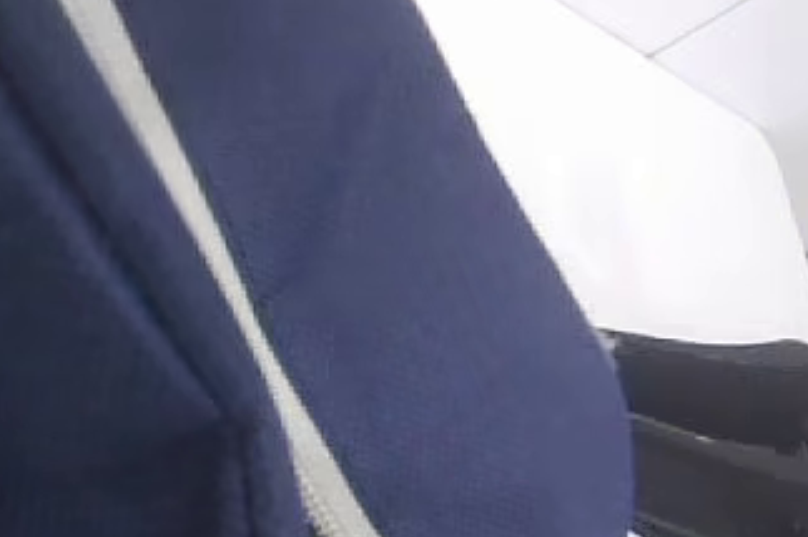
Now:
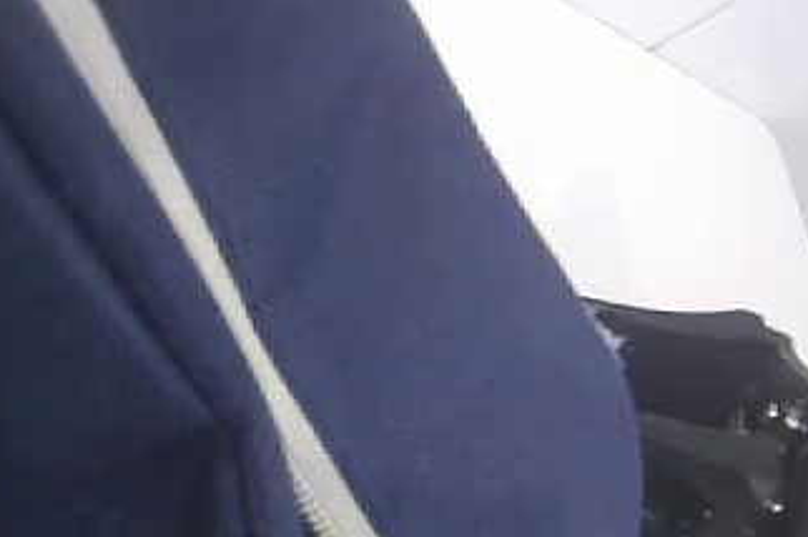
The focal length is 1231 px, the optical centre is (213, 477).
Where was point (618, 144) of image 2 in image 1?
[616, 149]
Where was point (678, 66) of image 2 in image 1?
[677, 73]
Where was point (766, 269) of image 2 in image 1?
[765, 281]
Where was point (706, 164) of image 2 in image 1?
[703, 171]
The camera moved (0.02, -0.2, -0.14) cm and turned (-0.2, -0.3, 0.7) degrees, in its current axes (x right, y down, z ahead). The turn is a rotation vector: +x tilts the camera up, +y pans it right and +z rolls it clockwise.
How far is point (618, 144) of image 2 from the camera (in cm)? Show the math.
Same point in image 1: (616, 149)
Lens distortion: small
Without the rotation = (616, 149) rotated by (0.2, 0.3, -0.7) degrees = (619, 139)
Disparity in y = 139 - 144 = -5 px, too small to triangulate
Depth by eye ≈ 70.4 cm
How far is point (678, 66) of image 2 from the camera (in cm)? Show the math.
Same point in image 1: (677, 73)
Lens distortion: small
Without the rotation = (677, 73) rotated by (0.2, 0.3, -0.7) degrees = (680, 62)
Disparity in y = 62 - 66 = -4 px, too small to triangulate
Depth by eye ≈ 79.0 cm
